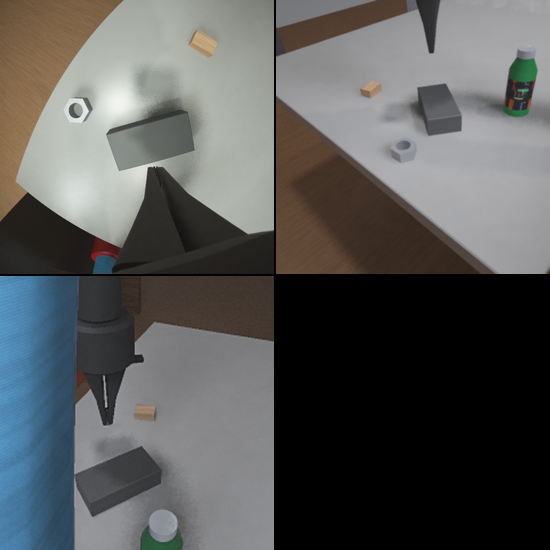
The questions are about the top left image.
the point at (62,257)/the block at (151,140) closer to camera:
the block at (151,140)
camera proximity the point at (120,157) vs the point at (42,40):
the point at (120,157)
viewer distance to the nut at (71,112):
9.2 in
